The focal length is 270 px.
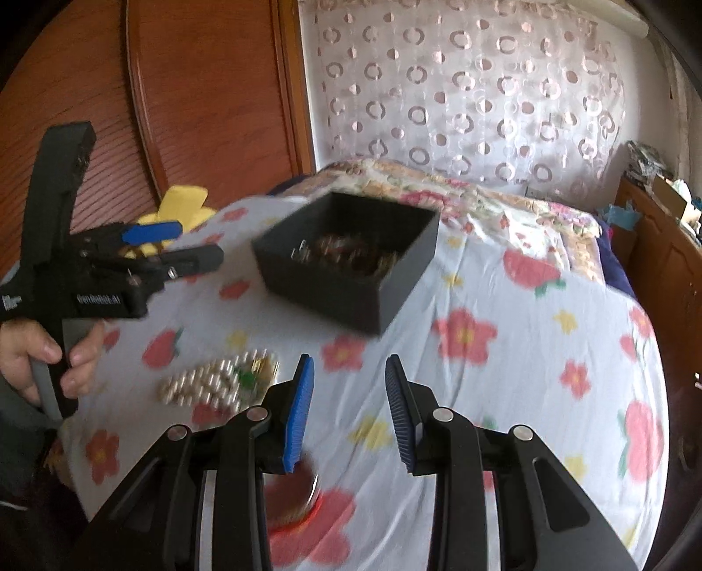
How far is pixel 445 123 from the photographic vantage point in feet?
4.930

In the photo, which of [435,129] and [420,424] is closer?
[420,424]

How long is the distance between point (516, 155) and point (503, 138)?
145 mm

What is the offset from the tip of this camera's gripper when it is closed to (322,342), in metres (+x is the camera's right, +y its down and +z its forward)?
(-0.022, -0.001, 0.078)

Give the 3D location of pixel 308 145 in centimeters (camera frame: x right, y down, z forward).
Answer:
(-34.4, -125.1, 197.3)

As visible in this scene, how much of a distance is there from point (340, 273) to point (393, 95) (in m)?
1.966

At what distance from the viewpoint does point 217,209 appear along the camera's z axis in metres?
0.902

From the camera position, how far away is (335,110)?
1.762 meters

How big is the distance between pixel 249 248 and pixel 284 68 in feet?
3.707

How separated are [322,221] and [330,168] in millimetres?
1119

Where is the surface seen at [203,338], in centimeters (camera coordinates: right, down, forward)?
(-13.3, 3.8, 21.8)

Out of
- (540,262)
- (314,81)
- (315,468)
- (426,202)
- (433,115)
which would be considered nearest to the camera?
(315,468)

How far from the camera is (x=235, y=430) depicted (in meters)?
0.064

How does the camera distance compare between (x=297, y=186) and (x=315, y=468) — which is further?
(x=297, y=186)

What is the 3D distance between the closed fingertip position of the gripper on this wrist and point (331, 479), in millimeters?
71

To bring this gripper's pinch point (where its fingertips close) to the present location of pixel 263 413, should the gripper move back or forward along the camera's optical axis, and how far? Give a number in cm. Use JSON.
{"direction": "back", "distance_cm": 5.6}

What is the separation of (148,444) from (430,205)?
41.55 inches

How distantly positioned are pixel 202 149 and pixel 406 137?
1.482m

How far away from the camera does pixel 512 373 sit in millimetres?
169

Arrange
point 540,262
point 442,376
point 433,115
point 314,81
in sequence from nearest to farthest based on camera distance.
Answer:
point 442,376 < point 540,262 < point 433,115 < point 314,81

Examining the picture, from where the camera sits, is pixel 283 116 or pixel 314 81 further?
pixel 314 81

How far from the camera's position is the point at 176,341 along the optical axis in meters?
0.217

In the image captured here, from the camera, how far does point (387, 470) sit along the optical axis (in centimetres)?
13.3

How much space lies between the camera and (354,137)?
1.873 m

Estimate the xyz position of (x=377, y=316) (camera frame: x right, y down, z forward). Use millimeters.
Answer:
(19, 14, 184)

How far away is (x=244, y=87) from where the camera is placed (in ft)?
2.523

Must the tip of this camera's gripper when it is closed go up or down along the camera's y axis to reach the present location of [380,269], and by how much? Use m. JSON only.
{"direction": "up", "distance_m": 0.061}
